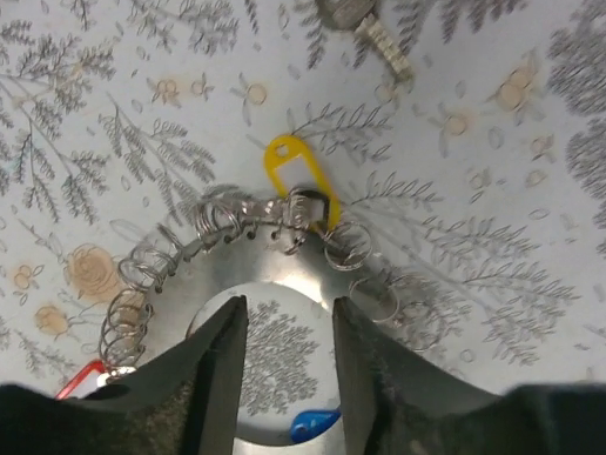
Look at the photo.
Operator: Is the gripper positioned right of where the plain silver key near (348, 13) is? Return a boolean.
Robot: False
Operator: Vertical direction only, in the image: which way is the plain silver key near (348, 13) from the yellow key near (290, 164), up or down?
Robot: Up.
Operator: Is 40 millimeters of forward travel too little to carry the fingertips to the point where they line up with the yellow key near (290, 164)? Return a boolean.
Robot: True
